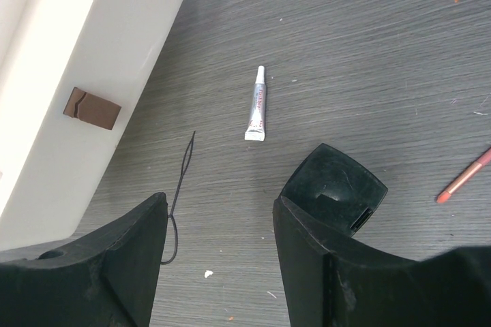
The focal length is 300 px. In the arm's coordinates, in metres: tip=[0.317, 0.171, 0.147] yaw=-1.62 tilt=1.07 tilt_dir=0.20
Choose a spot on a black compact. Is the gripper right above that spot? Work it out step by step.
Black compact: pixel (333, 187)
Going straight down, the gripper lands at: (281, 205)
Offset right in the picture ~ 0.047 m
Offset up in the picture ~ 0.013 m
Picture right, in the arm's axes = (cos(yaw), sin(yaw)) = (cos(-1.62), sin(-1.62)) = (-0.049, -0.999)
Picture up, in the arm's axes = (-sin(yaw), cos(yaw)) = (0.999, -0.049)
Move = offset right * picture right + offset up * picture up = 0.047 * (-0.049, -0.999) + 0.013 * (0.999, -0.049) = (0.011, -0.048) m
New position = tip + move = (0.317, 0.171) + (0.011, -0.048) = (0.328, 0.123) m
Length of the move = sqrt(0.011**2 + (-0.048)**2) = 0.049 m
Lined up (within 0.02 m)? 0.049 >= 0.02, so no
